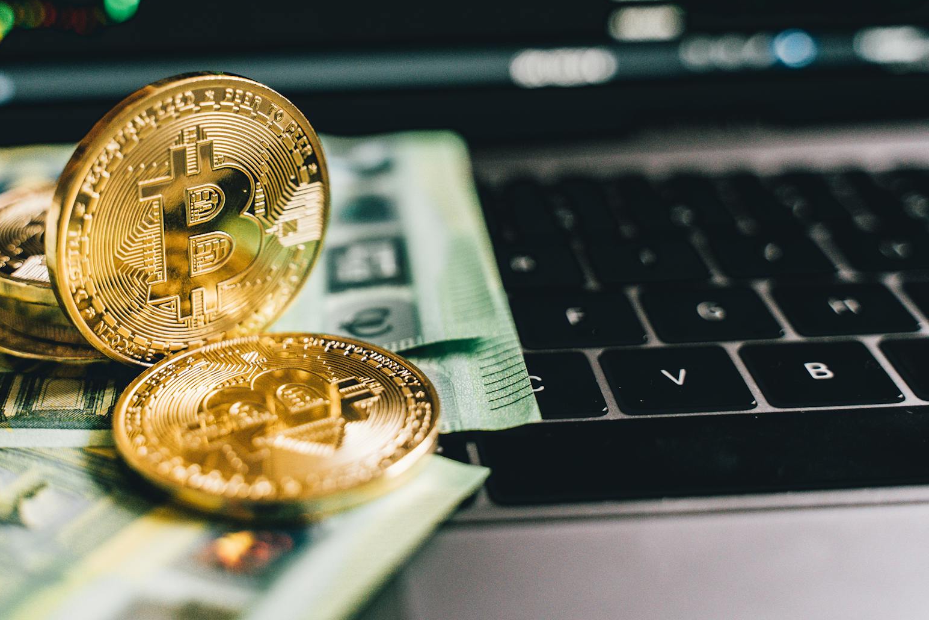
(1) How far from the camera would you say the black keyboard key @ (818, 374) is?
Solution: 0.139m
(2) Does the surface at (181, 89) fall at a range of less than 0.077m from the camera? True or false?
Solution: false
(3) How far away does the surface at (561, 228) sit from the point where this was shot?
Solution: 0.177m
(4) Range to the gold bitcoin coin lying flat @ (277, 424)?
Solution: 0.127m
(5) Camera distance of the green euro banknote @ (418, 276)?
Solution: 0.167m
